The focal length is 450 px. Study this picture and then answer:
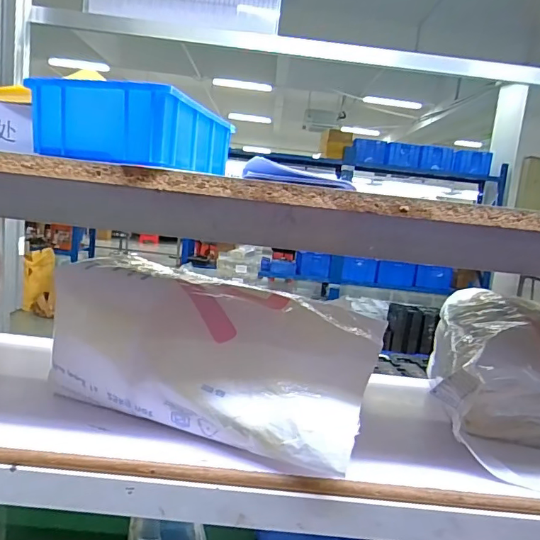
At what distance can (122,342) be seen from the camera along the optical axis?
1.555ft

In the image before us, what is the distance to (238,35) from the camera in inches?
28.28

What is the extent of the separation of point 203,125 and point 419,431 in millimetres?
494

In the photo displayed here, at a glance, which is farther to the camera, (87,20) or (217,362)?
(87,20)

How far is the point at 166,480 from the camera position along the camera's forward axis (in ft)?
1.385

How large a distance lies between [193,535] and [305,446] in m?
0.331

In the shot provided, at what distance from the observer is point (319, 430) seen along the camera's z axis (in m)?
0.410

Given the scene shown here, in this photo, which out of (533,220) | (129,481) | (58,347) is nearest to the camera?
(533,220)

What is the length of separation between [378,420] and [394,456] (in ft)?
0.189

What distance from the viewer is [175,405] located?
1.500 ft

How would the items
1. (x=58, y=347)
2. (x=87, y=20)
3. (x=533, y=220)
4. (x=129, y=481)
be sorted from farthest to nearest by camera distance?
(x=87, y=20), (x=58, y=347), (x=129, y=481), (x=533, y=220)

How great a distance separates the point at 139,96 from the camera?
0.364 m

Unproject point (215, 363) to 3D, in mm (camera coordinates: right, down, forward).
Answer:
(-55, 93, 452)

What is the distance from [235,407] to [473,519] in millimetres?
245

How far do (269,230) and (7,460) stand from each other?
32.3 cm

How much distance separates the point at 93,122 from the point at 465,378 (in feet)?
1.371

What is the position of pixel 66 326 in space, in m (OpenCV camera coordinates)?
(-0.223, 0.062, 0.500)

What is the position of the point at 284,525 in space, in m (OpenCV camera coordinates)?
(0.014, 0.240, 0.428)

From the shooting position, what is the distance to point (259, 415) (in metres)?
0.423

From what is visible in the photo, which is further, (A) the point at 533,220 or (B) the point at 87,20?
(B) the point at 87,20

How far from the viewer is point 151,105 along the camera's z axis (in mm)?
364

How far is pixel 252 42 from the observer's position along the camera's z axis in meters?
0.722

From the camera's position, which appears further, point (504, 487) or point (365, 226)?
point (504, 487)
